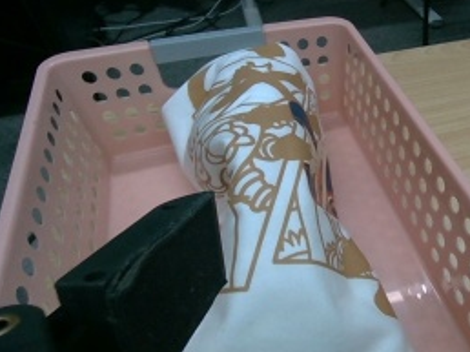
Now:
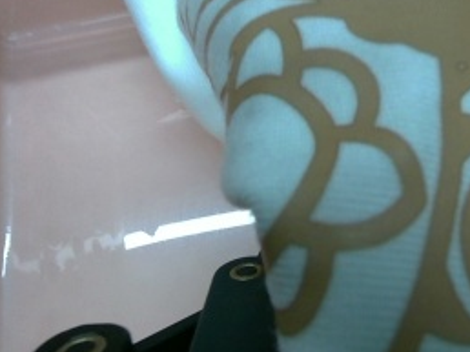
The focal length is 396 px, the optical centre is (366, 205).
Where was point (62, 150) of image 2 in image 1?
[136, 200]
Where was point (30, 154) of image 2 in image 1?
[120, 203]
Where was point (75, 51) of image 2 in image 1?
[144, 162]
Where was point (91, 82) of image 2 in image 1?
[151, 174]
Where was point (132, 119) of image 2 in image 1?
[169, 187]
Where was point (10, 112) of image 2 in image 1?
[112, 187]
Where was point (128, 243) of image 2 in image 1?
hidden
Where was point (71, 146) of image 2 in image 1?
[140, 199]
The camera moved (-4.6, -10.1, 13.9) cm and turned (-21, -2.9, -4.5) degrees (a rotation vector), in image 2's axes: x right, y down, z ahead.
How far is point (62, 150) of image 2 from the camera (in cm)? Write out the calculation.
In image 1: (136, 200)
Lens distortion: small
Without the rotation = (136, 200) rotated by (21, 2.9, 4.5) degrees = (151, 31)
Parallax in y = 31 - 150 = -119 px
Pixels from centre = 31 - 205 = -174 px
Depth = (focal length * move down - pixels from centre * move ahead) / parallax = (396 * (-10.1) - (-174) * 13.9) / (-119) = (-3999.6 - (-2418.6)) / (-119) = -1581 / (-119) = 13.3 cm
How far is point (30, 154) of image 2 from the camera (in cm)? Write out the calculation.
In image 1: (120, 203)
Lens distortion: small
Without the rotation = (120, 203) rotated by (21, 2.9, 4.5) degrees = (135, 33)
Parallax in y = 33 - 154 = -121 px
Pixels from centre = 33 - 205 = -172 px
Depth = (focal length * move down - pixels from centre * move ahead) / parallax = (396 * (-10.1) - (-172) * 13.9) / (-121) = (-3999.6 - (-2390.8)) / (-121) = -1608.8 / (-121) = 13.3 cm
